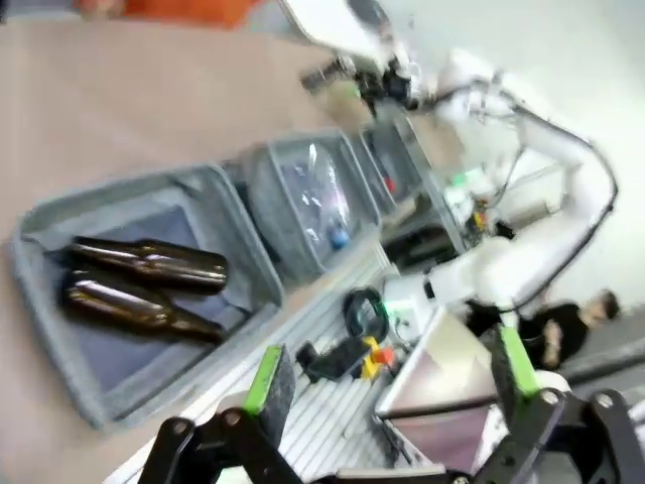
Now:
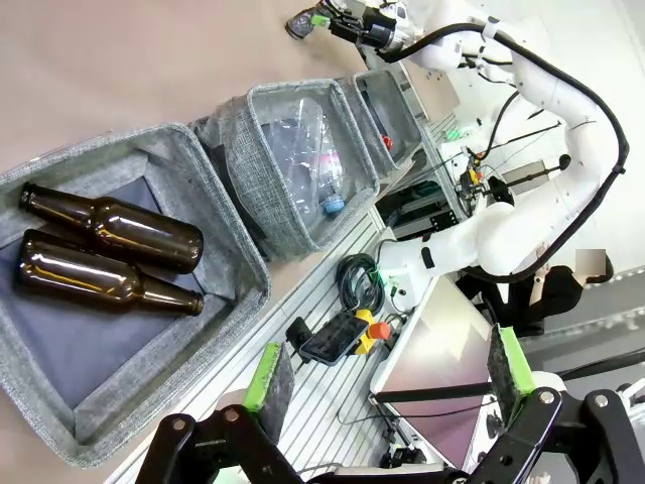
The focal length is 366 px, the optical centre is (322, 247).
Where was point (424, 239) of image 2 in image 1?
[425, 272]
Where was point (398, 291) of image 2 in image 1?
[402, 322]
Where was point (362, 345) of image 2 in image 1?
[366, 367]
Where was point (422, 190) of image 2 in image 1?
[430, 235]
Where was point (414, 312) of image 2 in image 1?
[418, 341]
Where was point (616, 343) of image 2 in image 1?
[624, 375]
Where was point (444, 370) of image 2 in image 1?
[447, 398]
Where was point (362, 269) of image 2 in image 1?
[367, 301]
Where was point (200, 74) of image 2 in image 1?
[225, 121]
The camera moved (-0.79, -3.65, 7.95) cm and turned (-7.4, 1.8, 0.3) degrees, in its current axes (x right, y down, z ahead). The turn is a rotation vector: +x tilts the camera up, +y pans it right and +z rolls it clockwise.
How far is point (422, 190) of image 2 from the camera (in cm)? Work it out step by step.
In image 1: (430, 235)
Lens distortion: small
Without the rotation = (430, 235) rotated by (7.4, -1.8, -0.3) degrees = (419, 187)
Disparity in x = 419 - 422 = -3 px, too small to triangulate
Depth ~ 229.6 cm
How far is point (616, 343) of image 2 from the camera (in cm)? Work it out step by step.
In image 1: (624, 375)
Lens distortion: too large to triangulate
Depth ~ 215.0 cm
